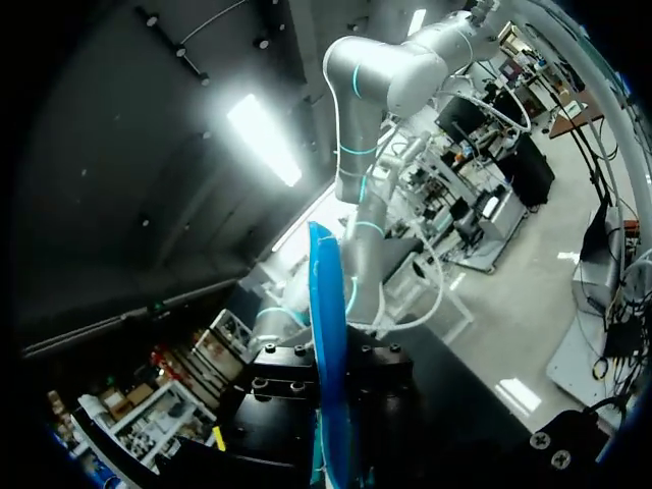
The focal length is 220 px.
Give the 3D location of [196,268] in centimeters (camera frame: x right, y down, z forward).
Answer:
(-282.6, 37.6, 382.6)

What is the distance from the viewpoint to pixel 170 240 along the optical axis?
276.2cm

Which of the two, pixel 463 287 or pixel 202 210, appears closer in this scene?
pixel 463 287

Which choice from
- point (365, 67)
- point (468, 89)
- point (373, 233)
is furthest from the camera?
point (468, 89)

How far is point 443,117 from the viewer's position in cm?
155.3

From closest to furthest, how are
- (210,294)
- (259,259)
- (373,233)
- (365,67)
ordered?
(365,67), (373,233), (210,294), (259,259)

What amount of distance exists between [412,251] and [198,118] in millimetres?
2407

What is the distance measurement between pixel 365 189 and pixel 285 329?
14.64 inches

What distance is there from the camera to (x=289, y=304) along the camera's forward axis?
0.353 meters

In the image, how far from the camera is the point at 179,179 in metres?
2.133

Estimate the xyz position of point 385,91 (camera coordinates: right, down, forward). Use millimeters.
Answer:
(79, -235, 247)

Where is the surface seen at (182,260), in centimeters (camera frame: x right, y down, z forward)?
(-284.0, 18.9, 338.5)

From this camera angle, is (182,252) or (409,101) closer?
(409,101)

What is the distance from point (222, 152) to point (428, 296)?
306.4 centimetres

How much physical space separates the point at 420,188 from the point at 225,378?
5057 mm

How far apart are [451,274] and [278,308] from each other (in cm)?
208.1

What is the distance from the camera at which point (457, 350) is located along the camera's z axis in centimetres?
113.5

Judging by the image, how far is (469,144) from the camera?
1.526 metres

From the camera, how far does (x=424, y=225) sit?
322.5 cm

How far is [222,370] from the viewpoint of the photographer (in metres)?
3.239

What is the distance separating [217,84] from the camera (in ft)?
4.718

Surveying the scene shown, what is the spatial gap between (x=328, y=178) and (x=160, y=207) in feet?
11.775

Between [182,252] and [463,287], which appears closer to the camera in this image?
[463,287]
